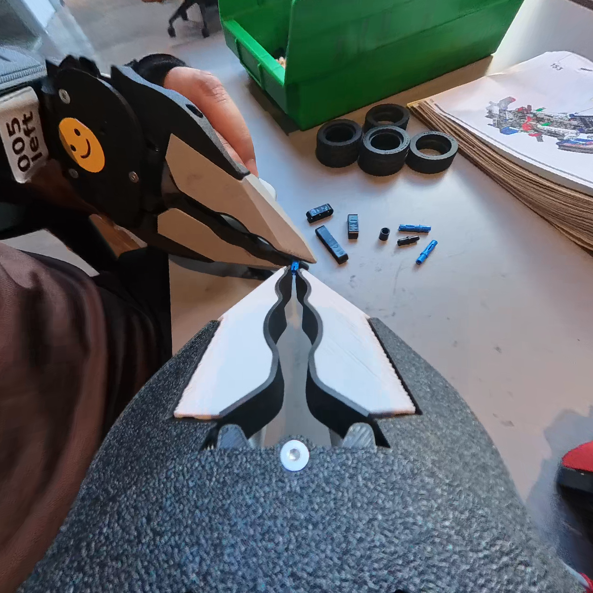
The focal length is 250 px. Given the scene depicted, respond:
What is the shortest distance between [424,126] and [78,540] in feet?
1.171

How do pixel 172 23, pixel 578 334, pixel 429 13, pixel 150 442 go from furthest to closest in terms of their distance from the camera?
pixel 172 23, pixel 429 13, pixel 578 334, pixel 150 442

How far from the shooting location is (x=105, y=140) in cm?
13.1

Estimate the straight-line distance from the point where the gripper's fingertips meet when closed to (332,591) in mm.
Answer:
130

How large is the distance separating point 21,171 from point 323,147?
0.698 ft

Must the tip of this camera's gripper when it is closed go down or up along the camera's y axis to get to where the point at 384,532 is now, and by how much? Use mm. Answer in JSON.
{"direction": "down", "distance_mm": 54}

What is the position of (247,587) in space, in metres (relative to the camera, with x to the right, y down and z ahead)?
(-0.007, 0.043, 0.037)

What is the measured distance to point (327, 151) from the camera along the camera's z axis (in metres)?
0.237

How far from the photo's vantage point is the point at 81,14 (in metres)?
2.910

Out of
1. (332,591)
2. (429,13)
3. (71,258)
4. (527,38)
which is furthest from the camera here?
(71,258)

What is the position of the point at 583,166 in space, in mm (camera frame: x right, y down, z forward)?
(206, -93, 179)

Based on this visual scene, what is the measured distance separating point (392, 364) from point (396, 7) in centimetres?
31.0

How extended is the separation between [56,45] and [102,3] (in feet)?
3.528

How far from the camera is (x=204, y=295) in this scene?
20.1 cm

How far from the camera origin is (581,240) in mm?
181

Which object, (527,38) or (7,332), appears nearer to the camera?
(7,332)

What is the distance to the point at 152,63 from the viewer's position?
15.0 cm

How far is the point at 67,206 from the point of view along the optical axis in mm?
249

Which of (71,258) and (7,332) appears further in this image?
(71,258)

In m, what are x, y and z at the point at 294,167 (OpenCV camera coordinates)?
(-0.002, -0.134, 0.257)

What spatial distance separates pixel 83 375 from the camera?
19.8cm

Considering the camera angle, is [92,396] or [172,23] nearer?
[92,396]

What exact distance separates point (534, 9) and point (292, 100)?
1.313ft

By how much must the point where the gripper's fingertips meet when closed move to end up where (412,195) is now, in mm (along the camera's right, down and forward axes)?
(104, -77, 70)

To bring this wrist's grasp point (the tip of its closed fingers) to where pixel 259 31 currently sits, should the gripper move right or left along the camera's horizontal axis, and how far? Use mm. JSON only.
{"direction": "left", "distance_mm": 50}

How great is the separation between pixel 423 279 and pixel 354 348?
0.427 ft

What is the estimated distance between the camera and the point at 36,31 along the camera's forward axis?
107.97 inches
